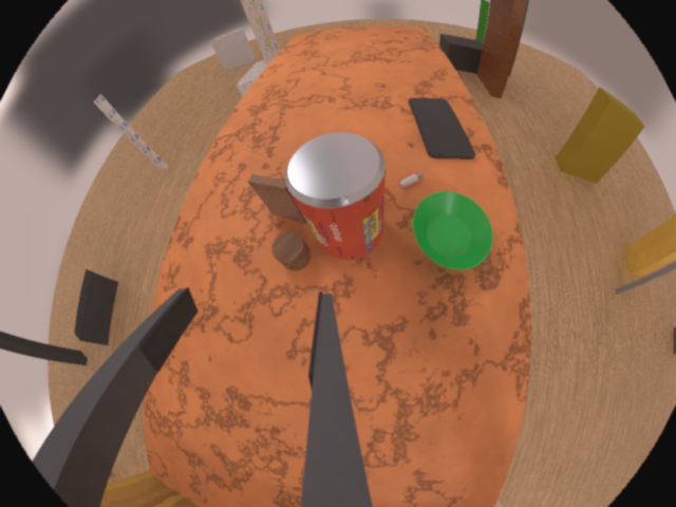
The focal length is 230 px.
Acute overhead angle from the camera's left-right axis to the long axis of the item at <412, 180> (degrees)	29
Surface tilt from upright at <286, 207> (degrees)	0
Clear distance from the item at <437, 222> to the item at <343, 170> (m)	0.029
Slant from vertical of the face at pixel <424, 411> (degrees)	90
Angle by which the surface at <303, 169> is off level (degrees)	0
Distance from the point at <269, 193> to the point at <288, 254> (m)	0.065
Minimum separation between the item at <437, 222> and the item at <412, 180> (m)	0.039
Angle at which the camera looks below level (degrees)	67
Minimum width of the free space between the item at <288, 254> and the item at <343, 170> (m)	0.013
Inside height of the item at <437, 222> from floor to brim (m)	0.018
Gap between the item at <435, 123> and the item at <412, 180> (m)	0.036
